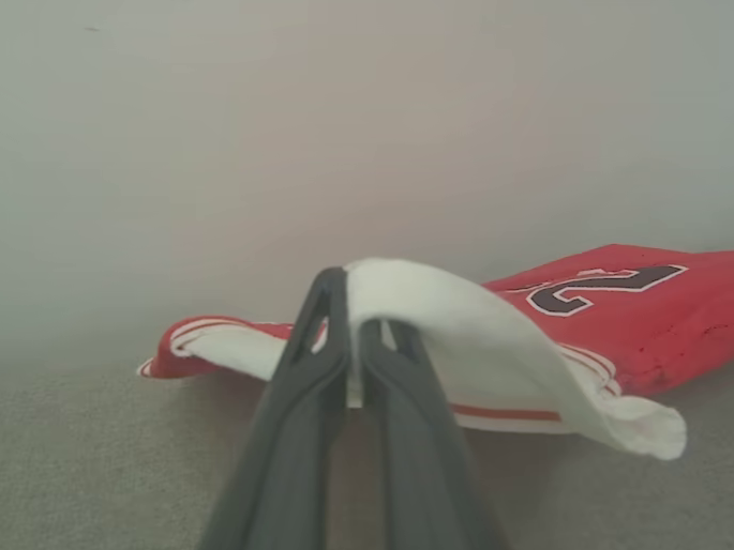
**Tell me if the pale wall at pixel (333,71) is farther away than the point at (111,275). True or false?**
false

**quick q: the point at (645,191) under 69 cm from the cam? True or false?**
true

**Is the point at (558,109) or the point at (41,439) the nearer one? Reply in plain English.**
Pretty sure it's the point at (41,439).

**What is the Euclidean distance between the point at (108,198) and the pale wall at pixel (333,71)? Reply in plain English.**
Straight line: 21.7 cm.

**What's the 3D distance the point at (150,446) to the point at (558,109)? Reply in plain English.**
Just about 42.2 cm.

